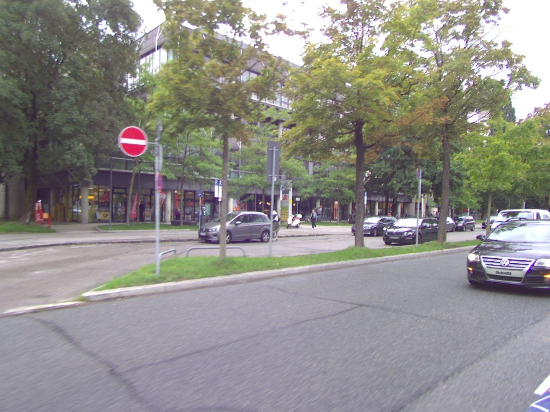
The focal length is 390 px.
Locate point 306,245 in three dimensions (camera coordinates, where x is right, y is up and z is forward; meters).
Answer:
(1.52, -1.91, 20.14)

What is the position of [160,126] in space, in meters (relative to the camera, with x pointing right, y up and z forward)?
(-2.90, 1.95, 9.69)

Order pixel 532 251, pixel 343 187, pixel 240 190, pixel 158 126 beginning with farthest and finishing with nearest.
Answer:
pixel 343 187 → pixel 240 190 → pixel 158 126 → pixel 532 251

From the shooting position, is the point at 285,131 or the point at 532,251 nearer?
the point at 532,251

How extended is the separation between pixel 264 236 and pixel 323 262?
9.52 metres

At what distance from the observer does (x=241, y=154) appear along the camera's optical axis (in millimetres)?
33160

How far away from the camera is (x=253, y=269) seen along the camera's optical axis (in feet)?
32.1

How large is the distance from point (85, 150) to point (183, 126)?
10.2m

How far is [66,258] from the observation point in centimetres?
1168

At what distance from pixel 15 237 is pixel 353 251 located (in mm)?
14316

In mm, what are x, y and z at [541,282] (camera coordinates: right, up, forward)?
(4996, -1391, 8033)

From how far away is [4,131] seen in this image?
1570cm

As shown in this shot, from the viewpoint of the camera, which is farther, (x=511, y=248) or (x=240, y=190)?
(x=240, y=190)

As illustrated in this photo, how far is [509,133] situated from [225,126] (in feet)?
66.7

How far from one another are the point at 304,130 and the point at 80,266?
8.57 meters

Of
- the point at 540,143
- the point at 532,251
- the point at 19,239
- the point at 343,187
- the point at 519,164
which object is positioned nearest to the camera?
the point at 532,251

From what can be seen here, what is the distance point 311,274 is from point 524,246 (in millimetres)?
4453

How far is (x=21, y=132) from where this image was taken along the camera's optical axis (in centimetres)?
1652

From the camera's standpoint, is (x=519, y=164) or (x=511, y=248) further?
(x=519, y=164)

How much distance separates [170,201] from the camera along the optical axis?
35.8m

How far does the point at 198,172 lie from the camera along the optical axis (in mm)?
26860

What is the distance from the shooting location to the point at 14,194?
38871 millimetres

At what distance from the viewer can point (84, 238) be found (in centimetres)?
1719
